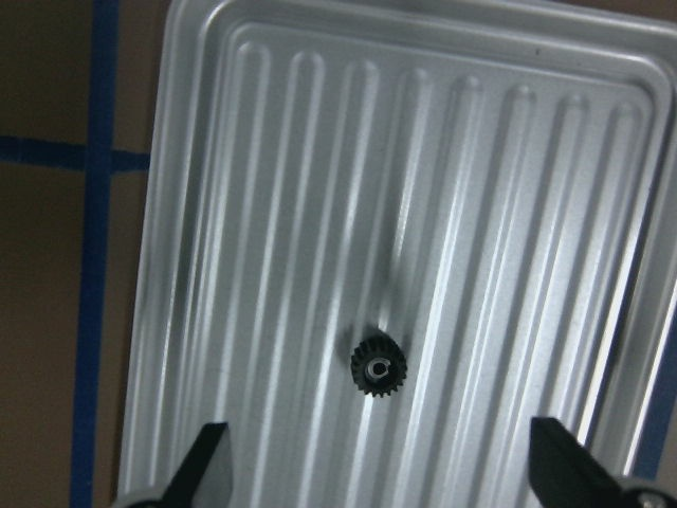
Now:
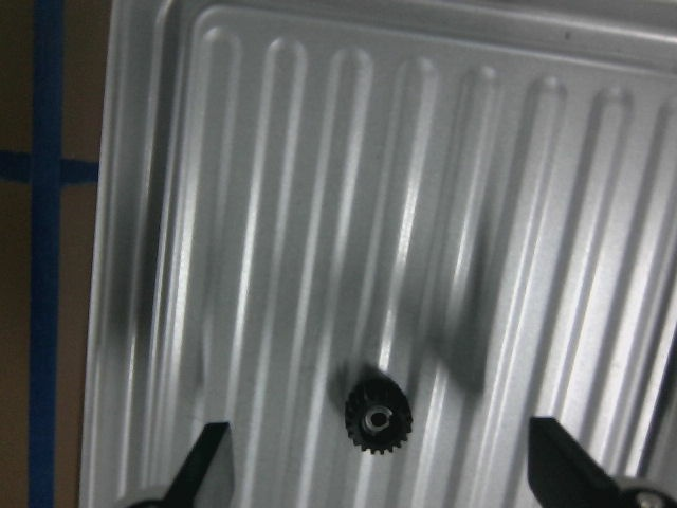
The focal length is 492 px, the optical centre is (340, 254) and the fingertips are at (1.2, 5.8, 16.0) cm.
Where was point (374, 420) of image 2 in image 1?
[376, 369]
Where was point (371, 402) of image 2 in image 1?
[374, 353]
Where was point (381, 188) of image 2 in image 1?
[384, 176]
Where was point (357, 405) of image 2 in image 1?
[361, 356]
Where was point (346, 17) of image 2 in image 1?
[357, 34]
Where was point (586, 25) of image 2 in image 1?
[553, 44]
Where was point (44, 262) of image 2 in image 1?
[95, 239]
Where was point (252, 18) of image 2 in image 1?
[279, 34]
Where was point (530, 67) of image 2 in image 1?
[507, 77]
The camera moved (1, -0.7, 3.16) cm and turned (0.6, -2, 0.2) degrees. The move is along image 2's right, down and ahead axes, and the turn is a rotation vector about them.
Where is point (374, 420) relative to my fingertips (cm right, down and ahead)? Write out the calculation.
Match in image 1: (376, 369)
Lens distortion: small
Without the rotation = (376, 369) rotated by (-0.6, 2, -0.2) degrees = (394, 375)
Parallax in y = 375 - 420 = -45 px
Pixels from centre = 375 - 254 = 121 px
Depth = (focal length * move down - pixels from centre * move ahead) / parallax = (492 * (-0.7) - 121 * 3.16) / (-45) = (-344.4 - 382.36) / (-45) = -726.76 / (-45) = 16.2 cm
Right of the camera = (x - centre x) * depth / focal length = (374 - 340) * 16.2 / 492 = 1.1 cm
Down from the camera = (y - centre y) * depth / focal length = (420 - 254) * 16.2 / 492 = 5.5 cm
Offset = (right, down, depth) - fingertips = (1.1, 5.5, 16.2) - (1.2, 5.8, 16.0) = (-0.1, -0.3, 0.2) cm
Between the fingers? yes
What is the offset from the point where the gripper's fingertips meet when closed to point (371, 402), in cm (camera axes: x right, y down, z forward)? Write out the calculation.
Match in image 1: (374, 353)
Lens distortion: small
Without the rotation = (374, 353) rotated by (-0.6, 2, -0.2) degrees = (392, 359)
Parallax in y = 359 - 402 = -43 px
Pixels from centre = 359 - 254 = 105 px
Depth = (focal length * move down - pixels from centre * move ahead) / parallax = (492 * (-0.7) - 105 * 3.16) / (-43) = (-344.4 - 331.8) / (-43) = -676.2 / (-43) = 15.7 cm
Right of the camera = (x - centre x) * depth / focal length = (371 - 340) * 15.7 / 492 = 1.0 cm
Down from the camera = (y - centre y) * depth / focal length = (402 - 254) * 15.7 / 492 = 4.7 cm
Offset = (right, down, depth) - fingertips = (1.0, 4.7, 15.7) - (1.2, 5.8, 16.0) = (-0.2, -1.1, -0.3) cm
Between the fingers? maybe
